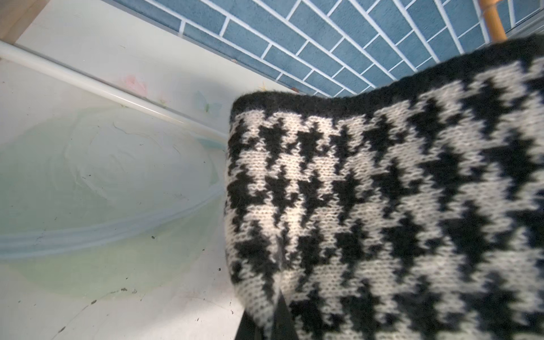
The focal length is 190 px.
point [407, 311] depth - 0.088m.
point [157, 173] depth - 0.226m.
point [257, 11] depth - 0.320m.
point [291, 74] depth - 0.452m.
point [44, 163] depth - 0.175m.
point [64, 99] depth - 0.199m.
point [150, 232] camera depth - 0.204m.
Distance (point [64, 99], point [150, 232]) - 0.158m.
